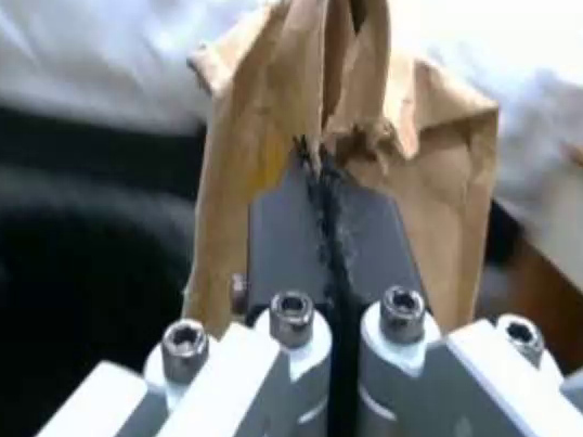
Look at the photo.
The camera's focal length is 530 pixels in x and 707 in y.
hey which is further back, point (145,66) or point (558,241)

Point (558,241) is farther.

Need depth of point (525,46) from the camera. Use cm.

Point (525,46) sits about 83.8 centimeters away.

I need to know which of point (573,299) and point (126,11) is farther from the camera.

Looks like point (573,299).

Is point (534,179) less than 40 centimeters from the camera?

No.

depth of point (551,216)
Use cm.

Maybe 105.6 centimeters.

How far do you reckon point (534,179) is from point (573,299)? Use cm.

27.4 centimeters

